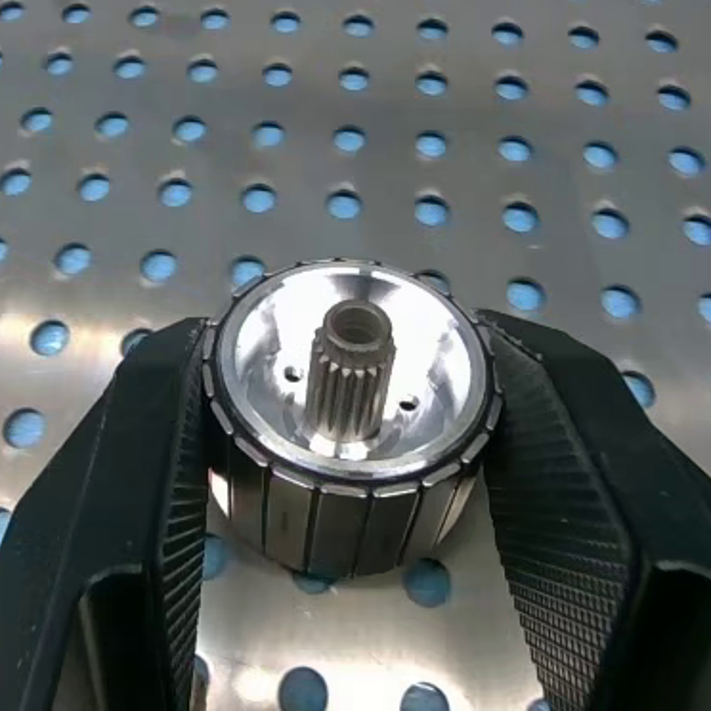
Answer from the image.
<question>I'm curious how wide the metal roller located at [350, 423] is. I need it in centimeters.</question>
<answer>The breadth of the metal roller located at [350, 423] is about 3.3 cm.</answer>
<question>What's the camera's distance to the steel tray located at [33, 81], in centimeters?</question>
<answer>The z-distance from the camera to the steel tray located at [33, 81] is 17.9 cm.</answer>
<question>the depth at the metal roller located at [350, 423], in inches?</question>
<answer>In this image, the depth of the metal roller located at [350, 423] is roughly 3.4 in.</answer>
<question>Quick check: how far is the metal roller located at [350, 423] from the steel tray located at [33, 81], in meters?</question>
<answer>Between the metal roller located at [350, 423] and the steel tray located at [33, 81], the distance is 0.127 m.</answer>
